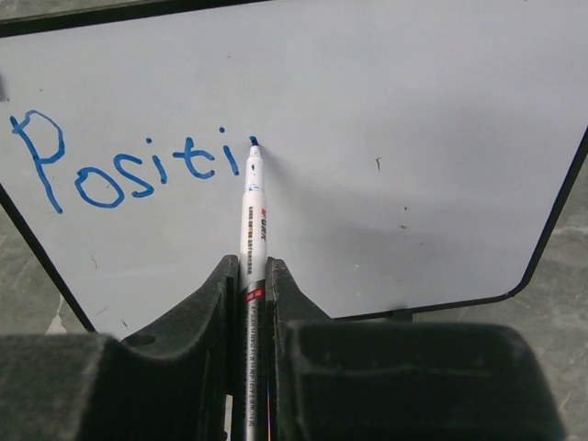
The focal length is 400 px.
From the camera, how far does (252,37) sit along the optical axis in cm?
15.7

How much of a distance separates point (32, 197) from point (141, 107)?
79 millimetres

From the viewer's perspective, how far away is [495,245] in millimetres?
245

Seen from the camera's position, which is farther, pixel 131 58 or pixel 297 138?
pixel 297 138

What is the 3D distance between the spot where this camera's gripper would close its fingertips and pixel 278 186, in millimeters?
65

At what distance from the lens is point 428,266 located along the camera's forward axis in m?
0.251

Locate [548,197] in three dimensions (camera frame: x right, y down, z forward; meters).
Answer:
(0.140, -0.013, 0.225)

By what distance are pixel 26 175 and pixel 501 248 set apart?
265mm

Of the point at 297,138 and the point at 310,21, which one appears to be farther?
the point at 297,138

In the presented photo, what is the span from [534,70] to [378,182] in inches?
3.23

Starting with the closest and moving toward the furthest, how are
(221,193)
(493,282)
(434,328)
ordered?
(434,328)
(221,193)
(493,282)

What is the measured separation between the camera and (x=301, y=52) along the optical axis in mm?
163

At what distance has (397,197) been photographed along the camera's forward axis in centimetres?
21.4

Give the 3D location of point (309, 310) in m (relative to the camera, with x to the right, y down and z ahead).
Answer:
(0.003, 0.022, 0.096)

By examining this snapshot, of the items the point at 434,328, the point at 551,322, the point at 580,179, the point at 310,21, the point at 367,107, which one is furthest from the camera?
the point at 580,179

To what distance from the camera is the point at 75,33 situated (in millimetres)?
149

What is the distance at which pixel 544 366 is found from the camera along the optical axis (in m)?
0.303

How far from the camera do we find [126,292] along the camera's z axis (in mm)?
240

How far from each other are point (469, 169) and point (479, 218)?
0.036 metres

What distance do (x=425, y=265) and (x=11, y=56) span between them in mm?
236

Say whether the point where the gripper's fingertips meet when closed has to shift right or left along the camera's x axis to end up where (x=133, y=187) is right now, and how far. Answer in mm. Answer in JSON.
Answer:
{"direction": "left", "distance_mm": 66}

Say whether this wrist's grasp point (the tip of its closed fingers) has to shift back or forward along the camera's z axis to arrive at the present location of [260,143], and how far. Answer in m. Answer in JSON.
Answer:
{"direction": "forward", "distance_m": 0.038}

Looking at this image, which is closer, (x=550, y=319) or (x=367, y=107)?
(x=367, y=107)

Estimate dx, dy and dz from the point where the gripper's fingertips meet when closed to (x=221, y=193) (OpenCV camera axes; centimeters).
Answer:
(-2.3, -3.2, 5.3)

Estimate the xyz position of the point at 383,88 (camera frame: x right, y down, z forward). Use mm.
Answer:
(39, -58, 176)

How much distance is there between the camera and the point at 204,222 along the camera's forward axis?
0.212 m

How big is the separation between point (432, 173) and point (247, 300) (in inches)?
5.01
